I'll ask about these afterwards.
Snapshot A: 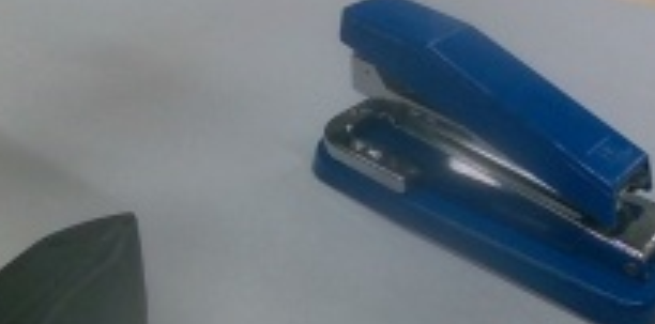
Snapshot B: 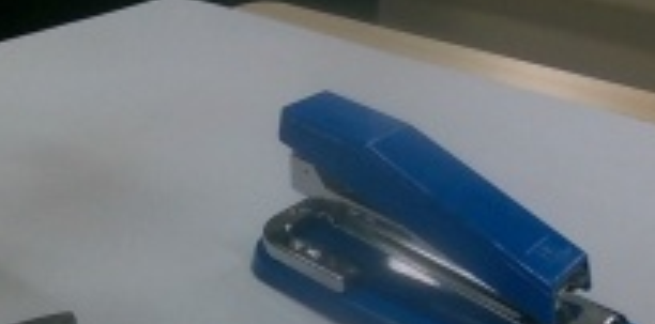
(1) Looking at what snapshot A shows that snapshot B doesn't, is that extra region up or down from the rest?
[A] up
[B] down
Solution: B
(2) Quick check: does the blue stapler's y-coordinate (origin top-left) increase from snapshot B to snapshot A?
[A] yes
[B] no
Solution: B
